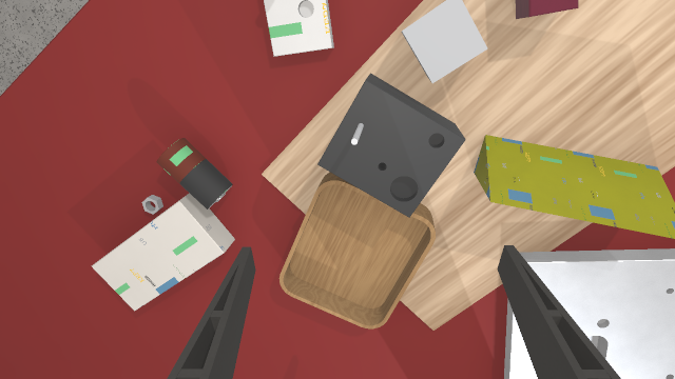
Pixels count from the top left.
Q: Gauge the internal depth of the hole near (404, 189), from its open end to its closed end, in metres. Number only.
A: 0.007
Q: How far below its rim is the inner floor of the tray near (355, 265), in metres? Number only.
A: 0.026
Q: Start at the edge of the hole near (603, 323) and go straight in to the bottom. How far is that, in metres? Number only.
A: 0.006
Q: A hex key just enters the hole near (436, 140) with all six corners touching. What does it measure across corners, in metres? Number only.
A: 0.011
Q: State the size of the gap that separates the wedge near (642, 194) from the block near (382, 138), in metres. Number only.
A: 0.027
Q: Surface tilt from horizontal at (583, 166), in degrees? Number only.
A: 63
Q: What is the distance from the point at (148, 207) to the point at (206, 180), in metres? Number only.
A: 0.090
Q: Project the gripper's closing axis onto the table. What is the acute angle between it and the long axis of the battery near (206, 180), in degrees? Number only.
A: 47
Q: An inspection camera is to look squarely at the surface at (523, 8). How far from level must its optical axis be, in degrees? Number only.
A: 0
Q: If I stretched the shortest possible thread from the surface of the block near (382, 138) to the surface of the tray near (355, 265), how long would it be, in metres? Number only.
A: 0.005
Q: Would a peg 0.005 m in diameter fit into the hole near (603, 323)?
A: yes
